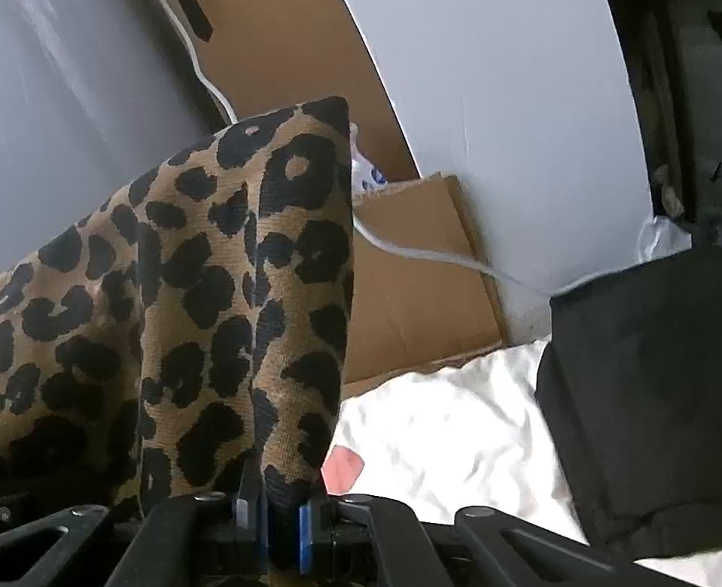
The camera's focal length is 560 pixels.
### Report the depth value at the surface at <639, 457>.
38.8 centimeters.

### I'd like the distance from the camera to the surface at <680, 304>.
It's 48.3 centimeters away.

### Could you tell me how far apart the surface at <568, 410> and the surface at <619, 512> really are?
Around 11.7 centimeters.

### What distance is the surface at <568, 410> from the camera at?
Maybe 46.4 centimeters.

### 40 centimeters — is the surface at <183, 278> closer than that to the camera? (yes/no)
Yes

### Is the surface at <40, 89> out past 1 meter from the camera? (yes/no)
No

